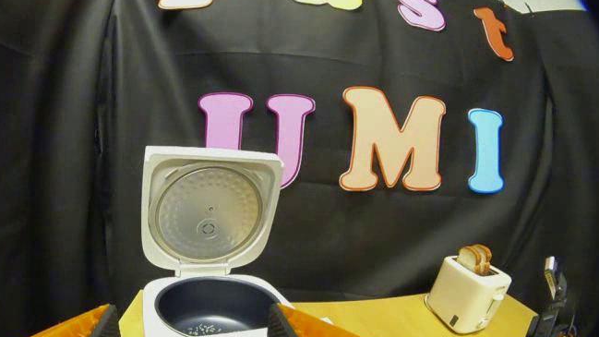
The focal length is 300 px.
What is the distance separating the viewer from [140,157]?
70.6cm

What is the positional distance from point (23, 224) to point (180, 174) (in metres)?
0.329

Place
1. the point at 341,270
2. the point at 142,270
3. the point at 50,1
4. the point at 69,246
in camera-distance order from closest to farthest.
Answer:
the point at 50,1 < the point at 69,246 < the point at 142,270 < the point at 341,270

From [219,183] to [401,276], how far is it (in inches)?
26.84

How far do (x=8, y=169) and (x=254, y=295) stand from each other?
50.5 cm

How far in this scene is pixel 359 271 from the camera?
0.819 metres

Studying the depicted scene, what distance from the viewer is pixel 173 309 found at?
42.0 centimetres

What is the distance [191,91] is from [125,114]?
0.654ft

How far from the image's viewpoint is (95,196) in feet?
2.079

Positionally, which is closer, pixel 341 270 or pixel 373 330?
pixel 373 330

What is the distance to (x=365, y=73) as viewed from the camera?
2.506ft

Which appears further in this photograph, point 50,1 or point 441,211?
point 441,211

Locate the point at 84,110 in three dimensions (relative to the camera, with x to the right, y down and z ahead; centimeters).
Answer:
(-50.2, -17.1, 55.8)

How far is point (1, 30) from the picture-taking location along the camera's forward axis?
231 mm

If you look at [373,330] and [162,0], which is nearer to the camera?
[373,330]

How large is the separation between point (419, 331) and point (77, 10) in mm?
1216

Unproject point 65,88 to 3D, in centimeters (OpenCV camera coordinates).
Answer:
(-50.8, -22.3, 48.9)

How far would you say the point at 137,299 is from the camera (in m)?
0.572

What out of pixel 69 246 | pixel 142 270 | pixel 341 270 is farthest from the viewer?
pixel 341 270

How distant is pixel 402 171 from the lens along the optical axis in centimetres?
79.2

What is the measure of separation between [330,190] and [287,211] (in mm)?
132

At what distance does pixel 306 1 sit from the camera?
751mm

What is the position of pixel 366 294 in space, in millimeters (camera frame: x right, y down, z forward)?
(237, 420, 827)
